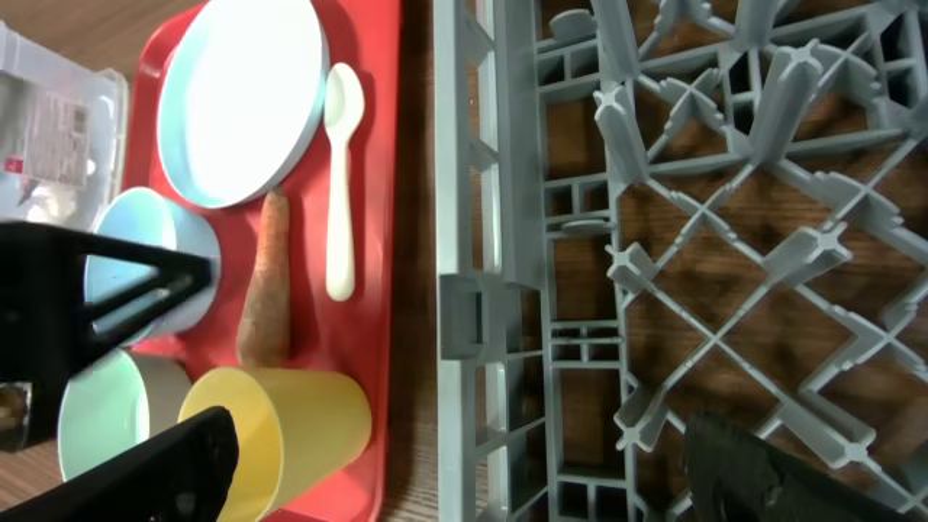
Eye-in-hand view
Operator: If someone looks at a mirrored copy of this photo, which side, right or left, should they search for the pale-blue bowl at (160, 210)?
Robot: right
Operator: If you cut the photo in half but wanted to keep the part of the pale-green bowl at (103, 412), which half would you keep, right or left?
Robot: left
